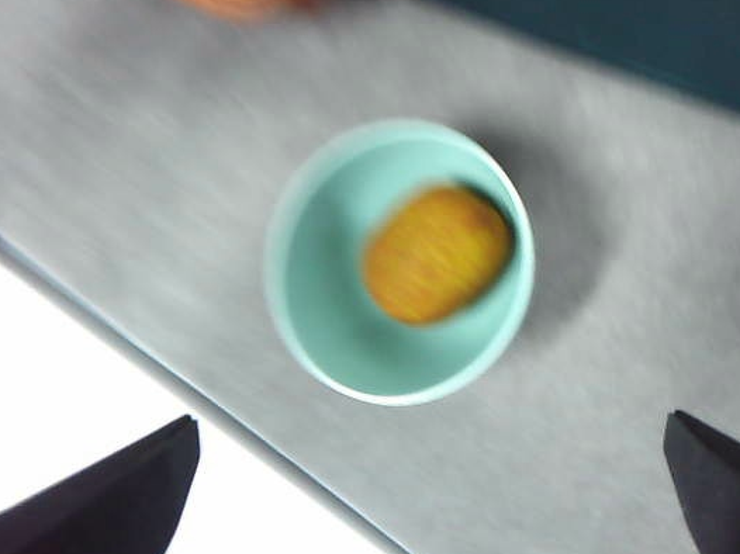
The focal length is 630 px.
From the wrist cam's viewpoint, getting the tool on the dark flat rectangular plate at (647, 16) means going up.
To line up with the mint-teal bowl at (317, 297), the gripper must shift left.
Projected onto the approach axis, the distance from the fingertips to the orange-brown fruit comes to 15.4 centimetres.
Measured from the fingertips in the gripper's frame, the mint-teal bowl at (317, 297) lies 5.6 centimetres left, 4.6 centimetres down and 17.7 centimetres forward.
